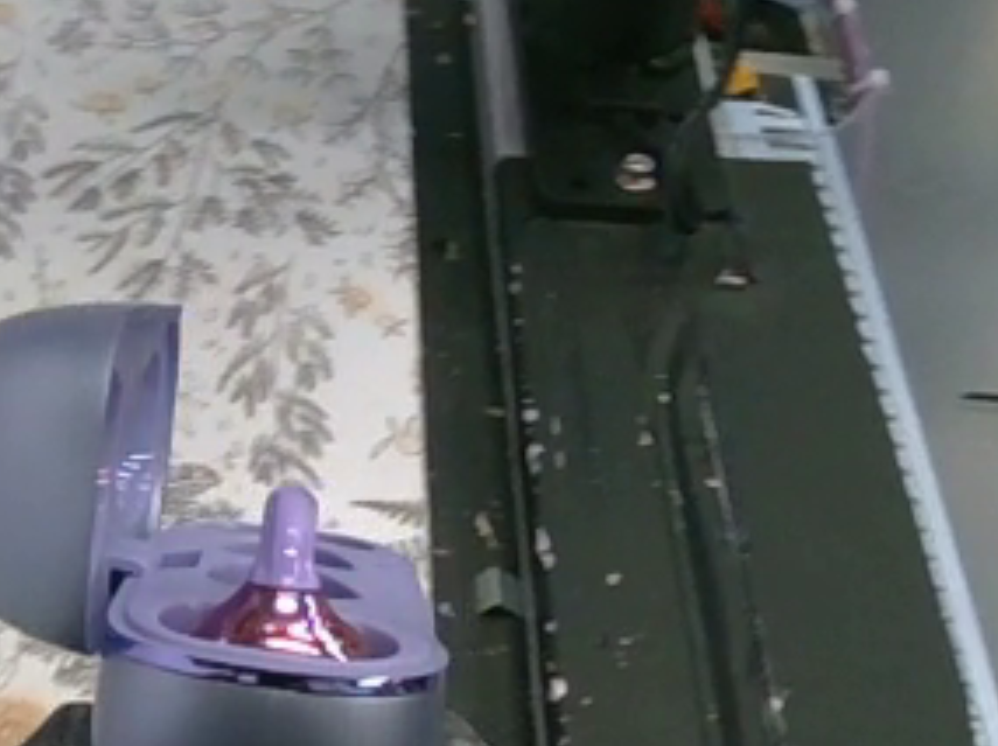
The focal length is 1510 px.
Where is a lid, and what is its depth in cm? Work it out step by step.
Location: (50, 404)
Opposite edges: (23, 629), (61, 309)
Span in pixels = sqrt((61 - 23)^2 + (629 - 309)^2) = 322 px
True span: about 2.4 cm
Depth = focal length * true span / span in pixels = 1510 * 2.4 / 322 = 11.3 cm
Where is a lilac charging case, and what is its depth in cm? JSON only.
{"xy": [267, 733], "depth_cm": 10.8}
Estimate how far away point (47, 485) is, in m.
0.108
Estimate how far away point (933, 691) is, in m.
0.426
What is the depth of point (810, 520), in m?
0.459
